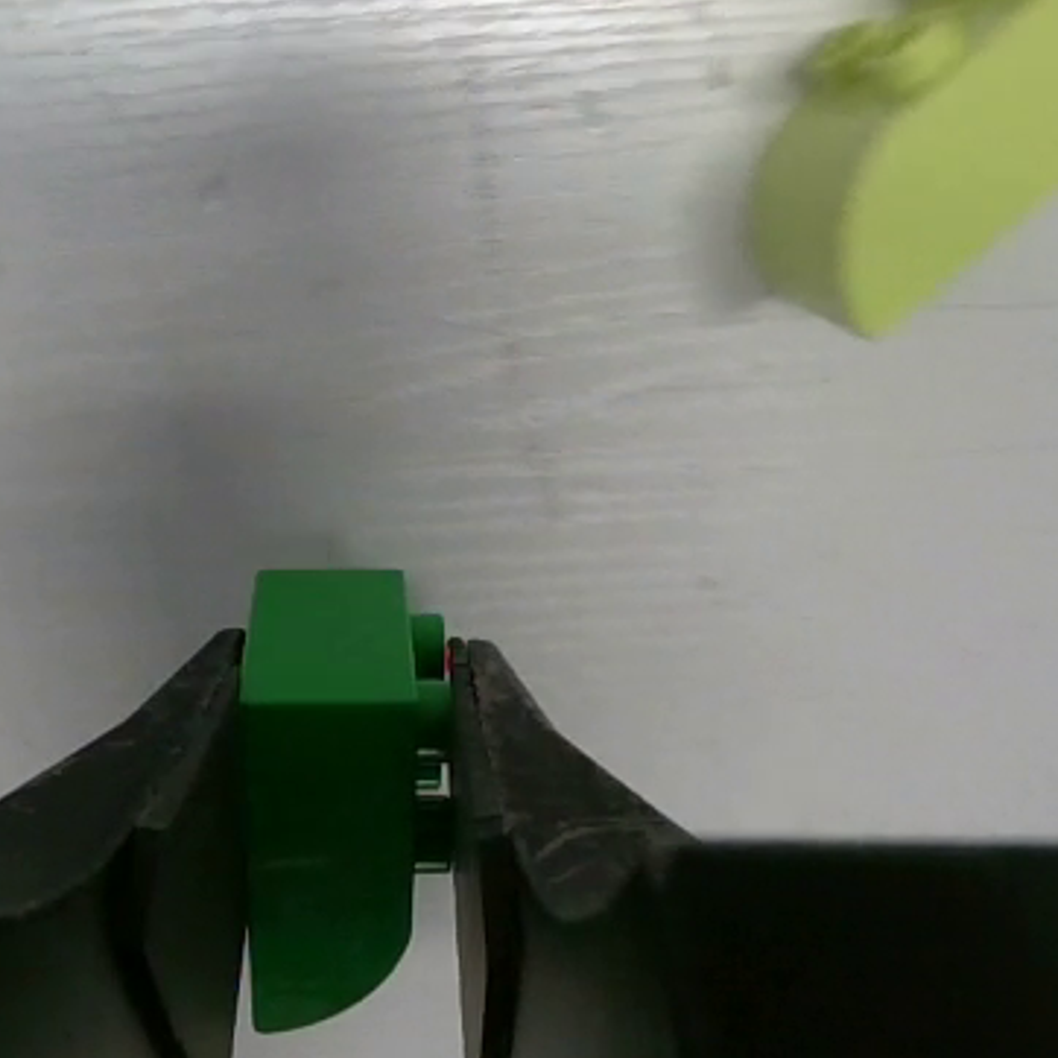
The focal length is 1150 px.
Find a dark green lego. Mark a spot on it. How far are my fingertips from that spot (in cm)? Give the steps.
Where the fingertips would meet: at (357, 663), depth ≈ 14.9 cm
Dark green lego: at (346, 699), depth ≈ 12.1 cm
Forward = object depth - fingertip depth = 12.1 - 14.9 = -2.8 cm
Right of the fingertips ≈ 0.0 cm
Down from the fingertips ≈ 0.1 cm
Total distance = sqrt(forward^2 + right^2 + down^2) = sqrt((-2.8)^2 + 0.0^2 + 0.1^2) = 2.8 cm
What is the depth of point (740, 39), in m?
0.148
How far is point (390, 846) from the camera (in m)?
0.127
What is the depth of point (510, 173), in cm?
15.2
